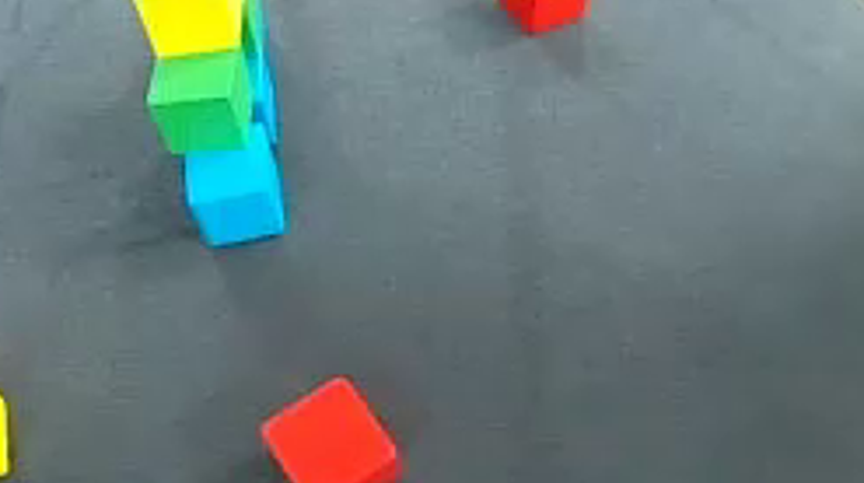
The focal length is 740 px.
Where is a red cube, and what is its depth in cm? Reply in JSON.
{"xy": [330, 442], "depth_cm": 20.5}
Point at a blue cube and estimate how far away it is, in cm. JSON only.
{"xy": [236, 197], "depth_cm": 24.8}
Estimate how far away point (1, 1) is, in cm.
34.4
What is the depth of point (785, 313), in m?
0.258
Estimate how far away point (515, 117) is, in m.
0.301
